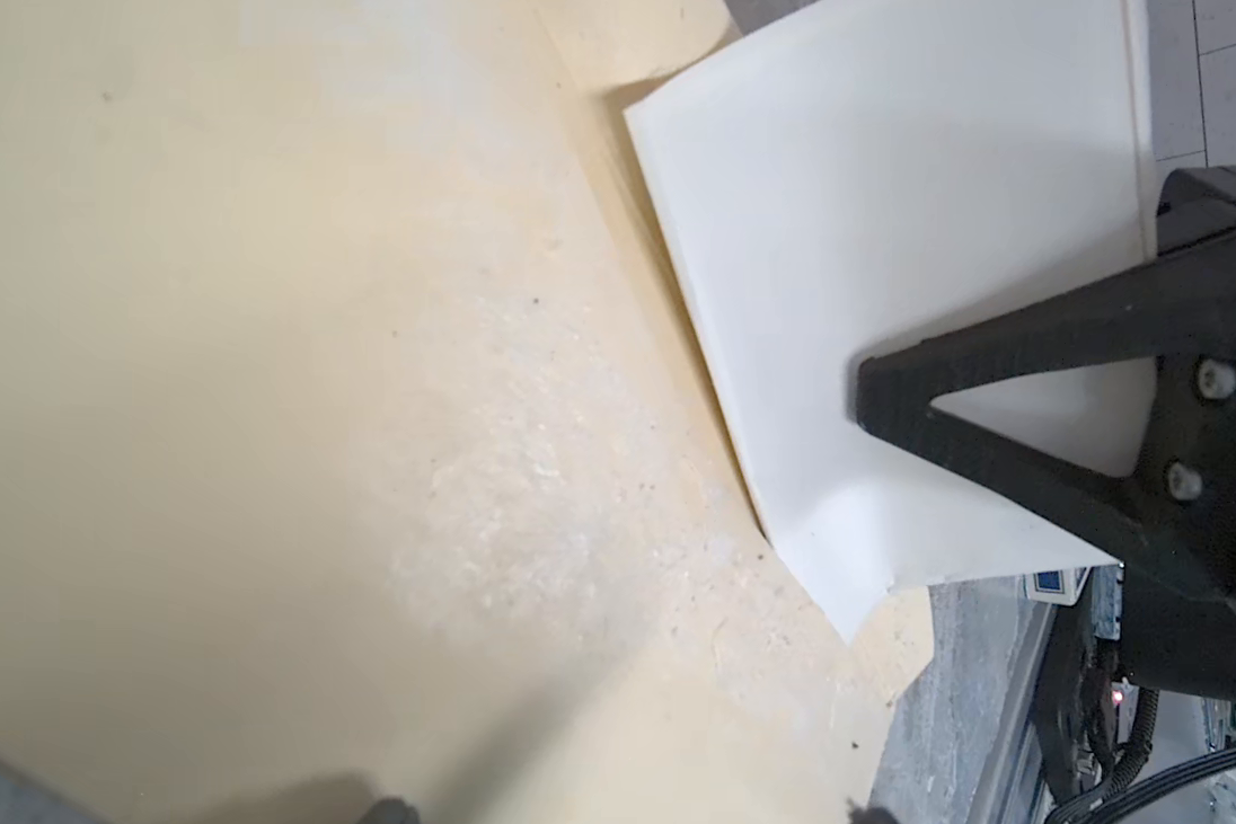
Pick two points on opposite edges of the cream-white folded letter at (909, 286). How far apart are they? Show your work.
True size: about 8.8 cm
Edges: (703, 355), (1153, 206)
Apparent size = sqrt((1153 - 703)^2 + (355 - 206)^2) = 474 px
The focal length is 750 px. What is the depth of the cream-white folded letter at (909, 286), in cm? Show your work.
Depth = focal length * true size / apparent size = 750 * 8.8 / 474 = 13.9 cm
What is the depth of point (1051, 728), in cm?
30.8
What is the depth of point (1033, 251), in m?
0.148
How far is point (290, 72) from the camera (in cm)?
9.0
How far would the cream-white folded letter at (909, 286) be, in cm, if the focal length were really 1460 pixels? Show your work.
Depth = focal length * true size / apparent size = 1460 * 8.8 / 474 = 27.1 cm
